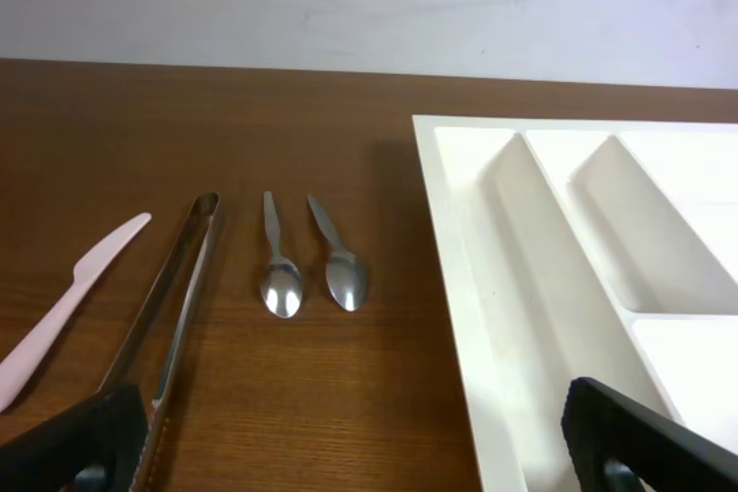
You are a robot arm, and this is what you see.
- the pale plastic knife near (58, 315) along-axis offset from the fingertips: 0.160 meters
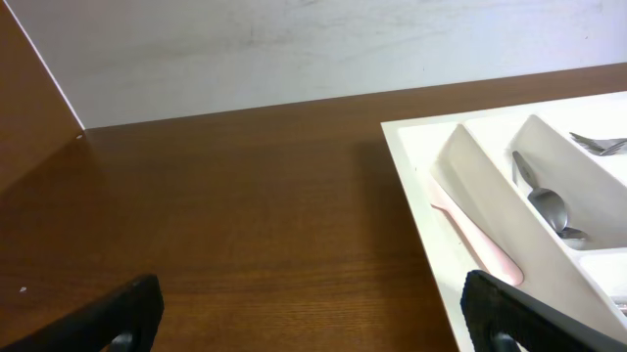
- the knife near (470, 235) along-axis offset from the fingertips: 0.174 meters
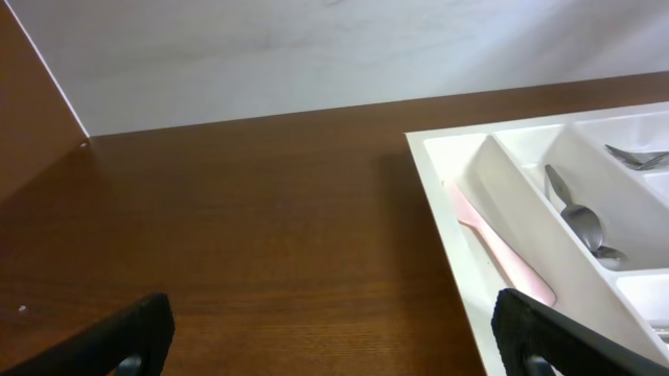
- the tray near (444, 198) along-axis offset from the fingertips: 0.204 meters
